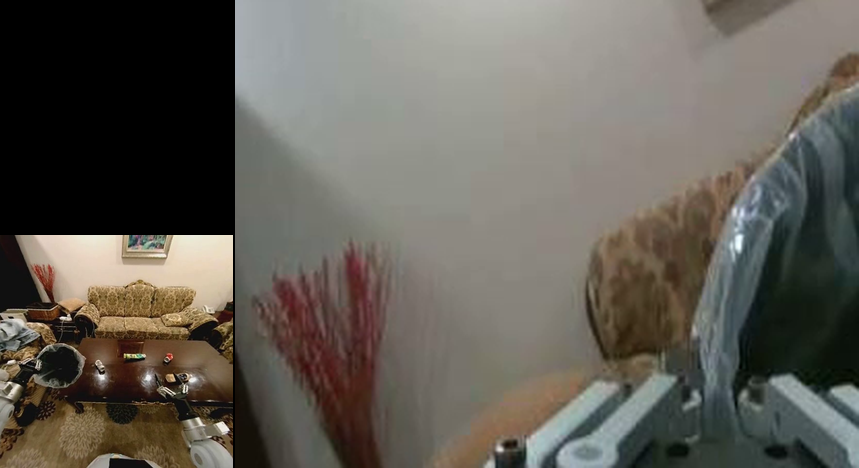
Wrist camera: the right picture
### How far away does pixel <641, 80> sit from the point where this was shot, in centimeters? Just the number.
232.0

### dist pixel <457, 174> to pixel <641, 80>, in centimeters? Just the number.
67.6

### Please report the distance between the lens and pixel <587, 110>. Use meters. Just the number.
2.346

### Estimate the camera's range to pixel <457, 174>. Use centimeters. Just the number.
240.5

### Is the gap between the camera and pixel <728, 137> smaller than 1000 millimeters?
no

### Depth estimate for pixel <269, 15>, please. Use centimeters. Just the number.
249.0

